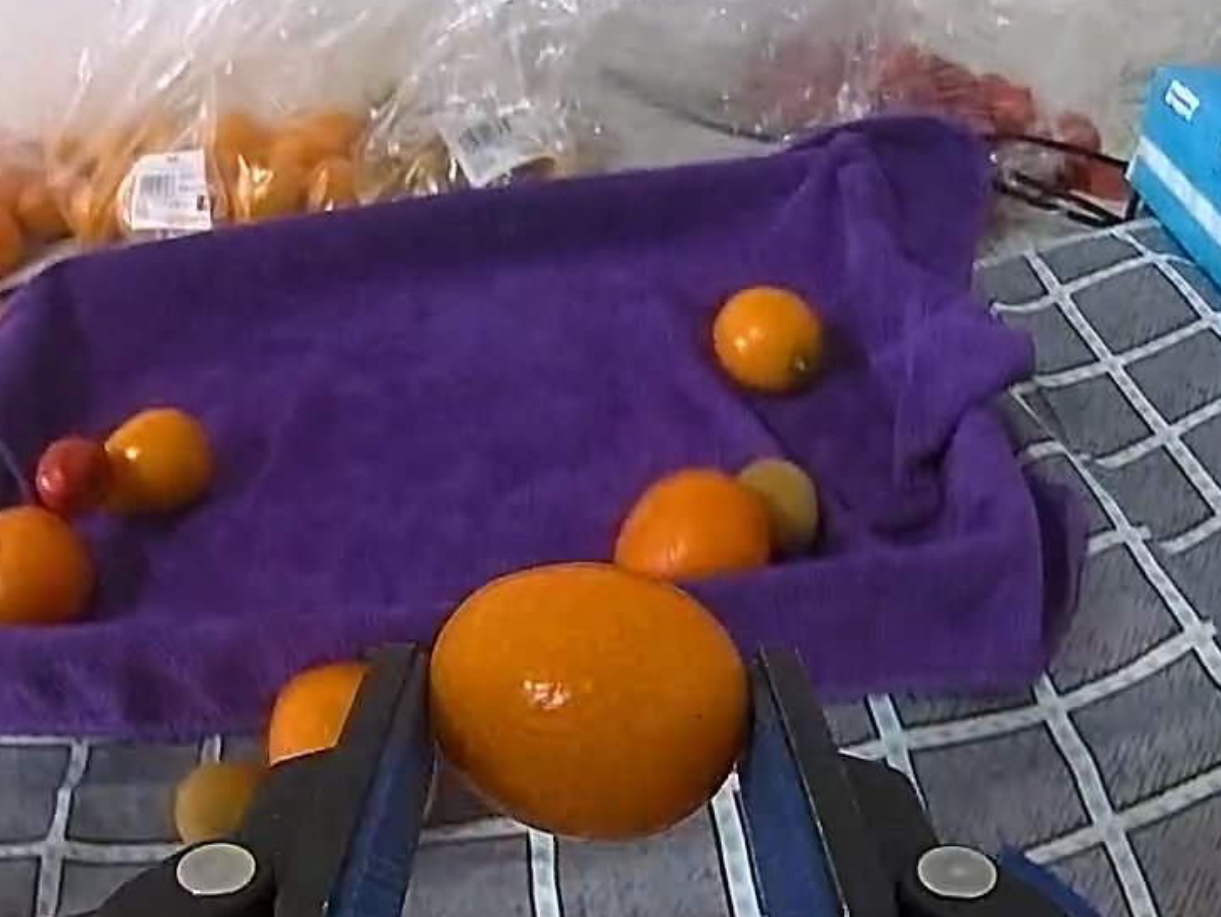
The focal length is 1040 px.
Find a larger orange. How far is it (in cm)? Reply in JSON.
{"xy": [589, 697], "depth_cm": 10.1}
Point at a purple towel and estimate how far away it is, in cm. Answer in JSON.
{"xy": [431, 394], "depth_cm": 34.6}
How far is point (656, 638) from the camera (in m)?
0.105
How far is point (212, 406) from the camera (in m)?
0.353
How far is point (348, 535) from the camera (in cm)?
29.8
